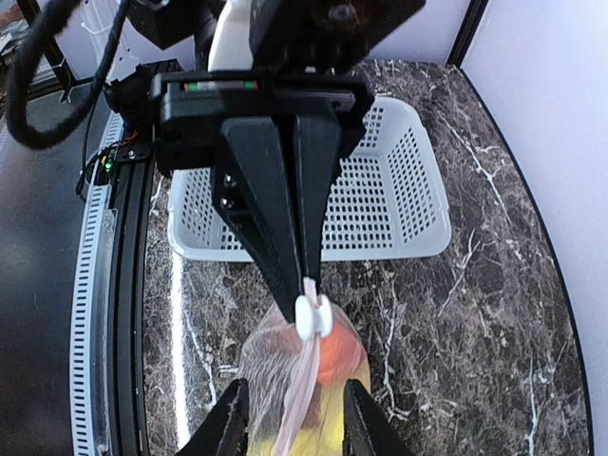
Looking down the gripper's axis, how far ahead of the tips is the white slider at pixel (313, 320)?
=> 1.0 in.
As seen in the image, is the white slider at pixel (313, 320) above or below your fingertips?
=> Above.
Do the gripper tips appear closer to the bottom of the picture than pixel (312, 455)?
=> No.
